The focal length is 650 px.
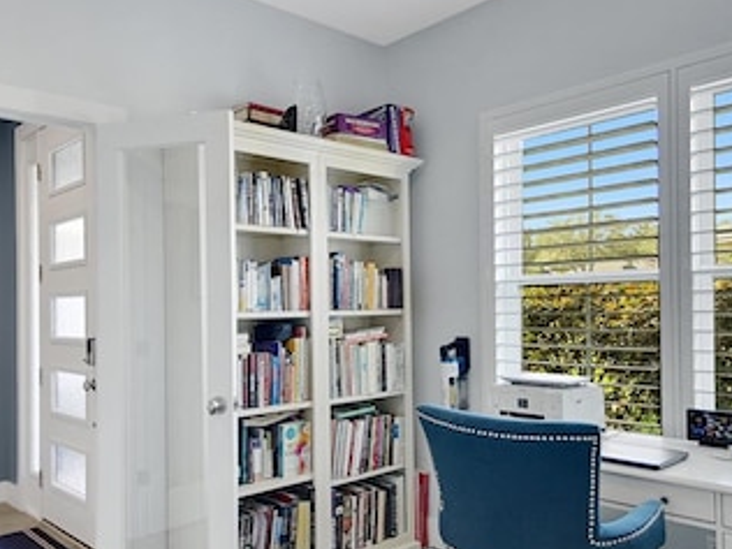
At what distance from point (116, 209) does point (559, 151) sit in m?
1.87

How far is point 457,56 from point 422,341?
1461mm

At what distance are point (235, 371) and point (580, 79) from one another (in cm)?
189

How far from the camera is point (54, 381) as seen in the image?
3964 mm

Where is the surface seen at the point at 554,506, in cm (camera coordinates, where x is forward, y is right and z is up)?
(153, 46, -57)

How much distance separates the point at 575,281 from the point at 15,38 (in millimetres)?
2417

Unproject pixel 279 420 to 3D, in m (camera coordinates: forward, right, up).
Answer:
(2.94, -0.38, -0.66)

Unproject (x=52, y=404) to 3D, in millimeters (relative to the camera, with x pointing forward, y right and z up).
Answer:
(3953, -1823, -773)

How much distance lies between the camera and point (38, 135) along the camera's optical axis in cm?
415

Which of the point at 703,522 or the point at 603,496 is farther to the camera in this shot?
the point at 603,496

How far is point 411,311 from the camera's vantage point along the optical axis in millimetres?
3429

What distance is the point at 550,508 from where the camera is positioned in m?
1.53

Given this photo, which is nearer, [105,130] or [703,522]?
[703,522]

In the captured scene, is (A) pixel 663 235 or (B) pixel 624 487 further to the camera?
(A) pixel 663 235

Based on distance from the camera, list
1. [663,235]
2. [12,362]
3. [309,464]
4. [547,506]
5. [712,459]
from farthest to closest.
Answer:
1. [12,362]
2. [309,464]
3. [663,235]
4. [712,459]
5. [547,506]

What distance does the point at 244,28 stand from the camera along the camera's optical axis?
129 inches

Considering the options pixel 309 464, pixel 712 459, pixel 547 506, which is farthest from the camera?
pixel 309 464

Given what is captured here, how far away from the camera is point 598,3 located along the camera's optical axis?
2760 millimetres

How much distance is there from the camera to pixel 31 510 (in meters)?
4.09

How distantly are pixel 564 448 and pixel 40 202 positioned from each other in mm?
3668

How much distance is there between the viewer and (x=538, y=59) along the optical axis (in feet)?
9.75

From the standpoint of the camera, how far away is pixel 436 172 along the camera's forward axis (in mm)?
3412

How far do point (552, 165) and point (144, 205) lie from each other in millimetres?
1748
